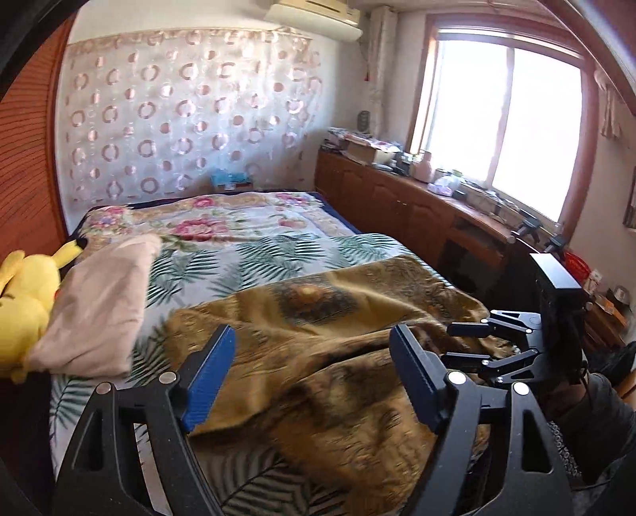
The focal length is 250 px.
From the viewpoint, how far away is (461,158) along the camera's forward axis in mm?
1548

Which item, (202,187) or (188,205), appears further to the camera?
(202,187)

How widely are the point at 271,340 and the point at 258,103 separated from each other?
208.6 centimetres

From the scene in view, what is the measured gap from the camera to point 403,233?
1.631 meters

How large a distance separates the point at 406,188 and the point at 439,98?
1008 millimetres

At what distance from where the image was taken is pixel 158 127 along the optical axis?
1381 mm

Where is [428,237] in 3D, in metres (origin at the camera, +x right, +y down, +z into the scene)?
(0.757, -0.191, 1.468)

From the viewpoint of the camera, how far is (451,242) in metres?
1.370

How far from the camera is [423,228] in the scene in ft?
4.887

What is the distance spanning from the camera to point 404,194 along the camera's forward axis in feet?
5.119

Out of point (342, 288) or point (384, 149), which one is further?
point (384, 149)

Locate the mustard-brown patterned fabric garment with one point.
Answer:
(338, 337)

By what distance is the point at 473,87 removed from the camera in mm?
1209

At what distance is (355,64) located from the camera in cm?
181.3

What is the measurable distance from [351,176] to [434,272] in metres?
1.700

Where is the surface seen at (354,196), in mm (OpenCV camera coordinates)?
(352, -586, 1964)

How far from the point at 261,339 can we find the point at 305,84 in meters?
2.291

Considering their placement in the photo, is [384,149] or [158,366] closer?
[158,366]
